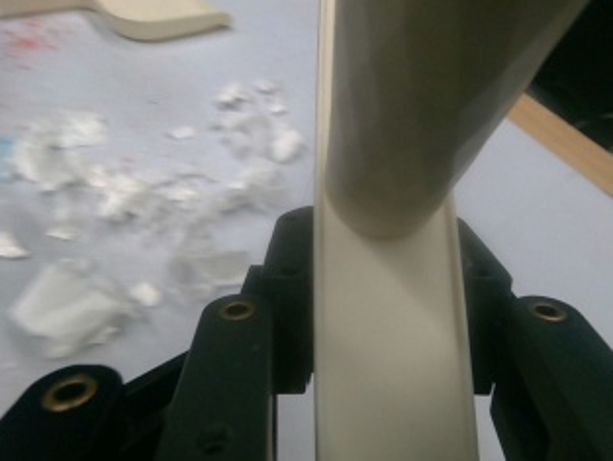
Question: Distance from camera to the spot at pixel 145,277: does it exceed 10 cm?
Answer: Yes.

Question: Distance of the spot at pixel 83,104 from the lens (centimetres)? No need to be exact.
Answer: 31 cm.

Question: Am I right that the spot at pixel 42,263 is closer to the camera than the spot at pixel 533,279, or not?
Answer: Yes.

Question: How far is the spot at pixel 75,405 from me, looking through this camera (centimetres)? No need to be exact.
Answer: 6 cm.

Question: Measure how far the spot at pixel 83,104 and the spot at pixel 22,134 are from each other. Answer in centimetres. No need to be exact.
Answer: 5 cm.

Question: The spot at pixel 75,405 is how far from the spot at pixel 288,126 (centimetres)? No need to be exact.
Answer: 29 cm.

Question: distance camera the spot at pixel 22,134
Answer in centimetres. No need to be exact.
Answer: 29 cm.

